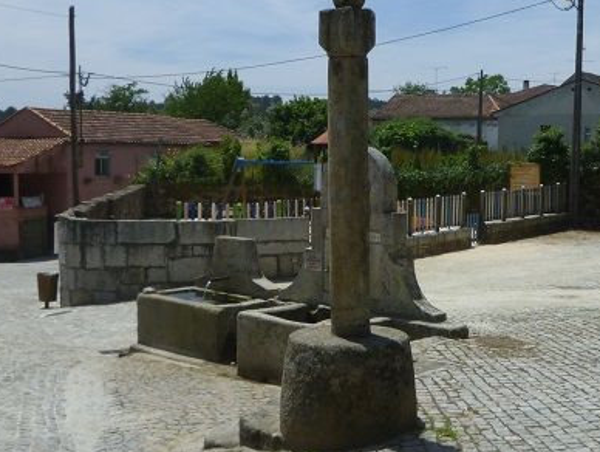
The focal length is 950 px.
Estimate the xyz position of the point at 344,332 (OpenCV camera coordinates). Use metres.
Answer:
(0.29, 0.70, 6.22)

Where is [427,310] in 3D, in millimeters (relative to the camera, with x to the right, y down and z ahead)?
(1314, 869, 9673)

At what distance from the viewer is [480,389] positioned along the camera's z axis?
7.00m

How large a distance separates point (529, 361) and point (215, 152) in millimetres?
22044

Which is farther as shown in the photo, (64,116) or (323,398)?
(64,116)

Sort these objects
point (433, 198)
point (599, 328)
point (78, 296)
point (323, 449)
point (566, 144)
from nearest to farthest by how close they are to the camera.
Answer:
point (323, 449) → point (599, 328) → point (78, 296) → point (433, 198) → point (566, 144)

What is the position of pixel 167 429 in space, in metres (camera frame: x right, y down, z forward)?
(-1.08, 1.67, 7.78)

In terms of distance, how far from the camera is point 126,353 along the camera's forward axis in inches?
453

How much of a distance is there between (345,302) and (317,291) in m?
4.53

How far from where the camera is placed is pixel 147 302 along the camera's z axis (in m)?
11.3

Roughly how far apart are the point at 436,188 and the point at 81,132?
61.0 feet

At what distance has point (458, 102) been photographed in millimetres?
64212

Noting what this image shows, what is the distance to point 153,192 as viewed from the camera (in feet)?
81.5

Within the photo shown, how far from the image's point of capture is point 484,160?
27860 mm

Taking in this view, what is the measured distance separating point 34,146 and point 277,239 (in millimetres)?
23133

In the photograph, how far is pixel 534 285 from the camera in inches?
601

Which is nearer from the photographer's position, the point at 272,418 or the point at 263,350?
the point at 272,418

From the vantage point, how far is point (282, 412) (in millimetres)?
6143

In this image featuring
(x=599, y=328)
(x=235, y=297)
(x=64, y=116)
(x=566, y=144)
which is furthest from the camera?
(x=64, y=116)

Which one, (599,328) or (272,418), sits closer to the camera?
(272,418)

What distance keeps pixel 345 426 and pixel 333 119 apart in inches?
78.6

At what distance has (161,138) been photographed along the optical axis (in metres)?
42.0

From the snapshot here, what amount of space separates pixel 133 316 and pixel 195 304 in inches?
162
